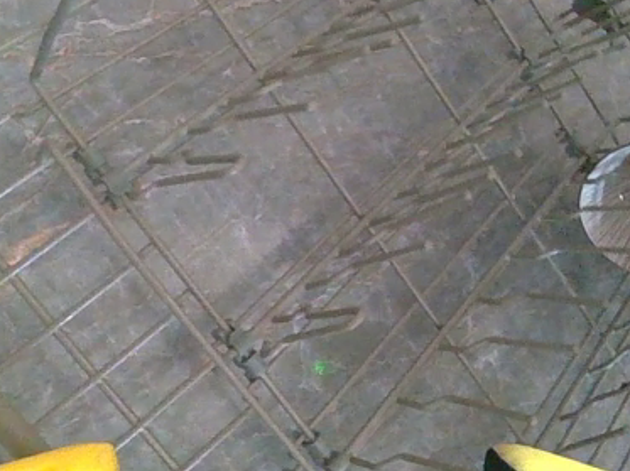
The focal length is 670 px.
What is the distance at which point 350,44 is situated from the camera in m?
0.453

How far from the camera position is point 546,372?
19.47 inches

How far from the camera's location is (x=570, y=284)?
1.724 ft

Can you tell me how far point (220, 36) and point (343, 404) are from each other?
236 millimetres

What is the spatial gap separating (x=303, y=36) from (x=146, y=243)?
0.179 m

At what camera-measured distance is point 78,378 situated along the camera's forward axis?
0.325 meters

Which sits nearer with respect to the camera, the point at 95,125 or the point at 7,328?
the point at 7,328

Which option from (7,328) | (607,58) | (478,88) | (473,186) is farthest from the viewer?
(607,58)

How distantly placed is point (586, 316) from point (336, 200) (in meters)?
0.237

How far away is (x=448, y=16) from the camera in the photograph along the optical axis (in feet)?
1.678

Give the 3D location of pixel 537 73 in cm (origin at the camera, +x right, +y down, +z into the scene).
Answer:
(18.3, -13.4, 55.4)

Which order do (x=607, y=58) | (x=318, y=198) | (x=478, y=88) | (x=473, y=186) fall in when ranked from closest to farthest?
(x=318, y=198), (x=473, y=186), (x=478, y=88), (x=607, y=58)

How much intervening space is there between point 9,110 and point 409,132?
26.1 cm

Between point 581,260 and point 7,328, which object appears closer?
point 7,328

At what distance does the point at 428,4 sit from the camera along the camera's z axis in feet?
1.651

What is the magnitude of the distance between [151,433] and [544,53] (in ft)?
1.429

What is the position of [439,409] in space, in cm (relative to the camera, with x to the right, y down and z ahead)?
(8.2, 11.4, 43.8)

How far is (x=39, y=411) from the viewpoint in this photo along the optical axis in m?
0.312

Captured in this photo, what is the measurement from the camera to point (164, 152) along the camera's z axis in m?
0.368

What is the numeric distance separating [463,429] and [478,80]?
0.260 meters

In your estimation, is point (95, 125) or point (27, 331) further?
point (95, 125)

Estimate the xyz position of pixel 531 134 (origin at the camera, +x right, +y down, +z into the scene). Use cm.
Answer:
(17.2, -8.1, 53.5)

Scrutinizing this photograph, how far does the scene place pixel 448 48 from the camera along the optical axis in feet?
1.656
